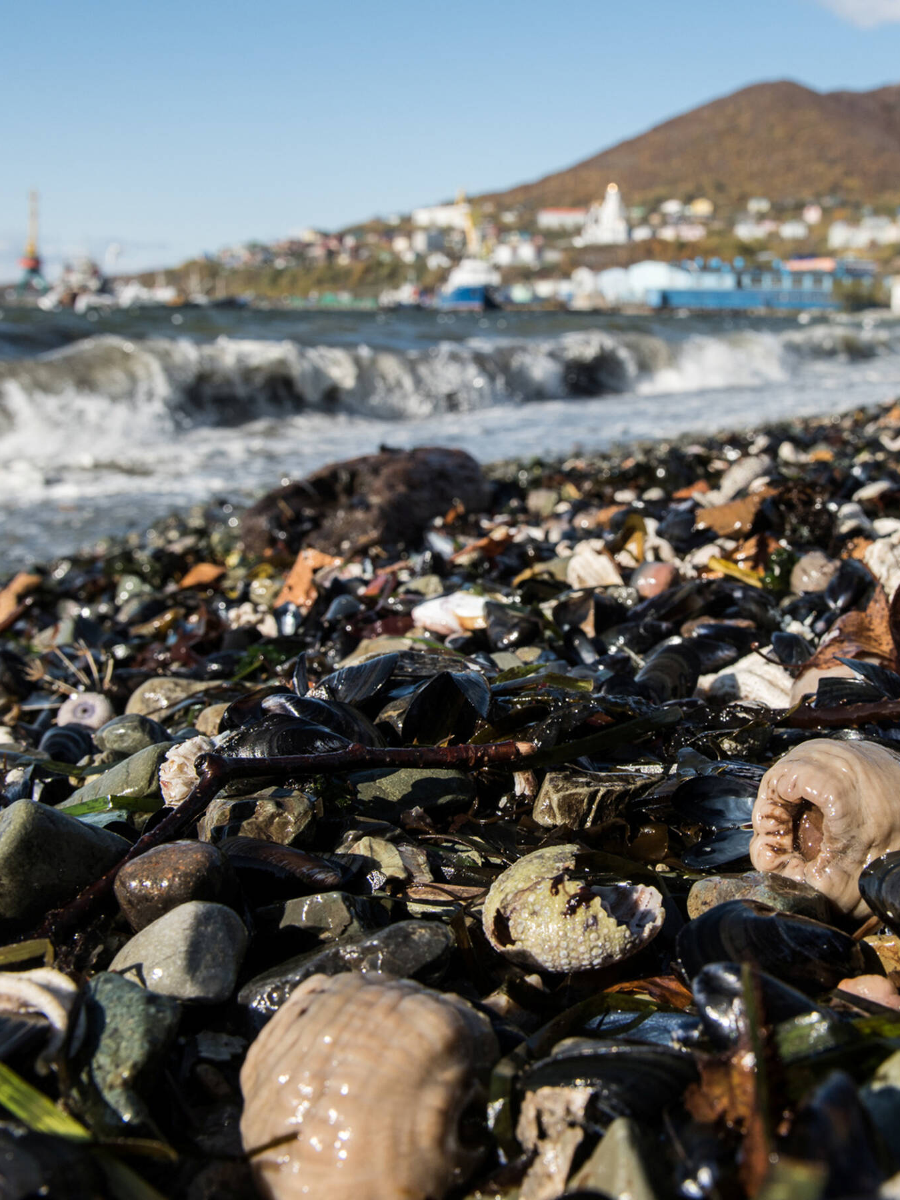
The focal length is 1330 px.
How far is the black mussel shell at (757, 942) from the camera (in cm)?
38.1
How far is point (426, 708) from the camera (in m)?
0.546
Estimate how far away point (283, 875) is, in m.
0.425
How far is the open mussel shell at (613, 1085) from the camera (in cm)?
33.0
